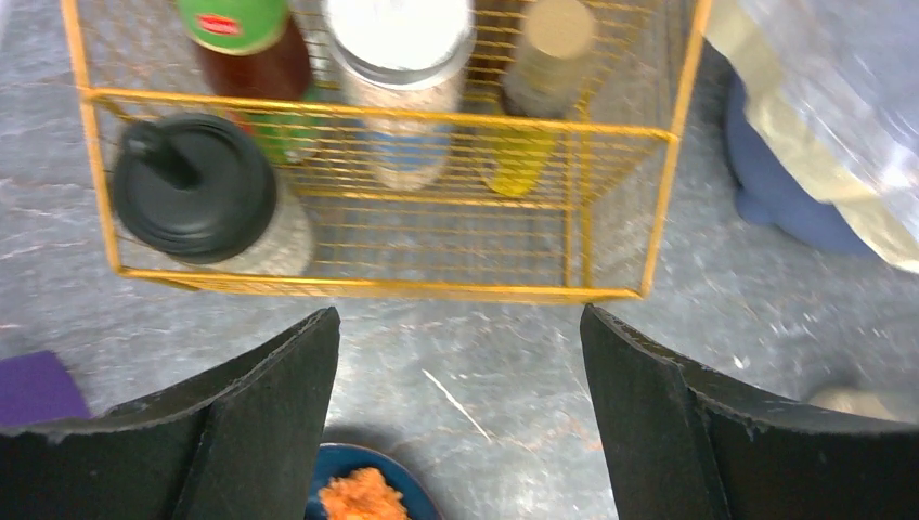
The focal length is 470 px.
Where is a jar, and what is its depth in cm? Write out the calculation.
Pixel: (202, 200)
Edge pixels: (206, 269), (223, 120)
Size in the image = sqrt((223 - 206)^2 + (269 - 120)^2) = 150 px
Real size ≈ 6.5 cm
Distance = focal length * real size / size in the image = 470 * 6.5 / 150 = 20.4 cm
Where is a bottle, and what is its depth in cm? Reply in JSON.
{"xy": [244, 31], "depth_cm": 18.0}
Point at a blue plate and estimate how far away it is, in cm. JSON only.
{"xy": [342, 457], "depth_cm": 29.2}
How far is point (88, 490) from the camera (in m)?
0.052
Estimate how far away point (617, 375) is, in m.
0.114
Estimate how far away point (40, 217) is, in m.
0.326
